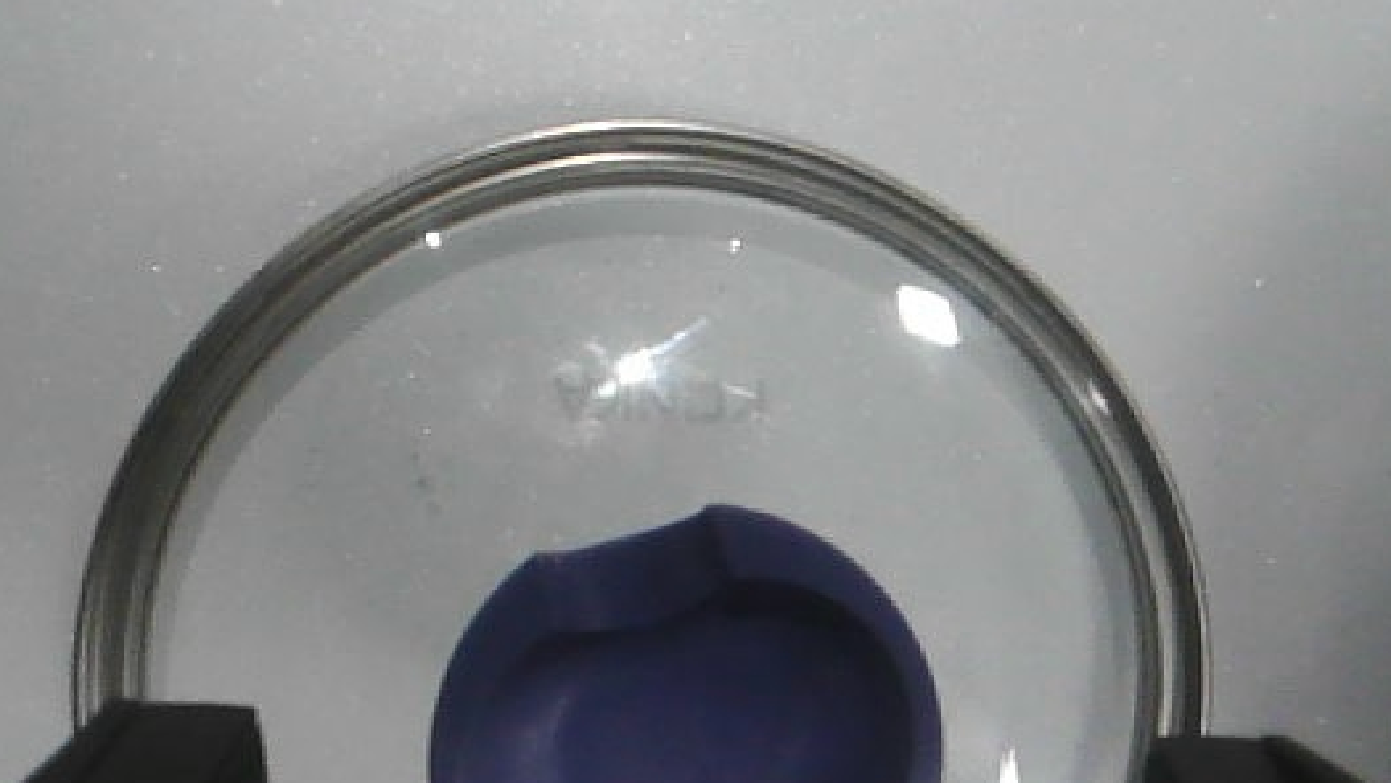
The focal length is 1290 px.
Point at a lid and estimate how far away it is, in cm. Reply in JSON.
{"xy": [643, 652], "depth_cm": 16.0}
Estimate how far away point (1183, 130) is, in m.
0.219
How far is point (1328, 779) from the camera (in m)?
0.091
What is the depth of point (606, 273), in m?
0.211
